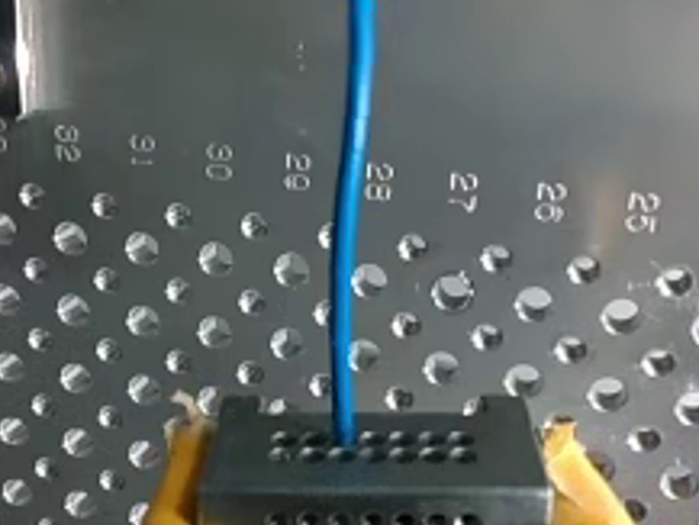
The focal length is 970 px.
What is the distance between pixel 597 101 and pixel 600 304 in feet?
0.153

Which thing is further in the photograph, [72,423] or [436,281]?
[72,423]

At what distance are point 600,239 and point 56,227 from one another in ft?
0.450

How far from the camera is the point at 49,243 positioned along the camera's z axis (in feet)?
0.838

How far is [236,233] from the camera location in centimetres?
24.2

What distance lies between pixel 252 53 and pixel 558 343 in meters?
0.099

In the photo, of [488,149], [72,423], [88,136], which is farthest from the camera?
[72,423]

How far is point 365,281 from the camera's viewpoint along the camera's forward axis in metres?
0.237

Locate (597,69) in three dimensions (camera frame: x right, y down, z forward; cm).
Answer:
(5.3, -4.1, 21.1)

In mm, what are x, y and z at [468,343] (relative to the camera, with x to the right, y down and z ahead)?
(29, 20, 235)

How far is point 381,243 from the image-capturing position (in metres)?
0.234

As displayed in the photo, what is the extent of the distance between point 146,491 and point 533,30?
0.161m

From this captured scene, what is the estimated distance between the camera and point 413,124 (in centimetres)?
22.4

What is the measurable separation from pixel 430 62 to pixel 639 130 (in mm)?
48

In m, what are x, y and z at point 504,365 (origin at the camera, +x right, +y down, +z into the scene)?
(0.038, 0.025, 0.235)

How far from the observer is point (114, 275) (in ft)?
0.839

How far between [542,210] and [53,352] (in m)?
0.137

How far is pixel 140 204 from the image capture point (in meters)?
0.246

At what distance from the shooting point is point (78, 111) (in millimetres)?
243

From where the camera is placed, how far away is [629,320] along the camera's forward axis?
225mm

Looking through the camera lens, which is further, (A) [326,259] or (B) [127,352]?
(B) [127,352]

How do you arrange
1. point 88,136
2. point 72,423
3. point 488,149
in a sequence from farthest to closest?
1. point 72,423
2. point 88,136
3. point 488,149
